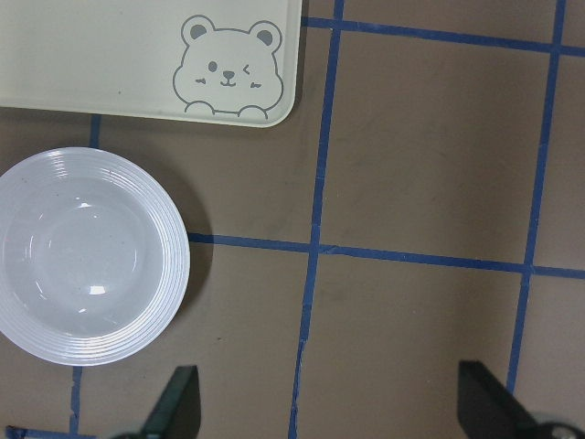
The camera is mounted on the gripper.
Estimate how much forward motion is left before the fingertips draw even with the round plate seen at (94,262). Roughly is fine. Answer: 296 millimetres
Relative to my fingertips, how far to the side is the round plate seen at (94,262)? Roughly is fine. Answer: 228 millimetres to the left
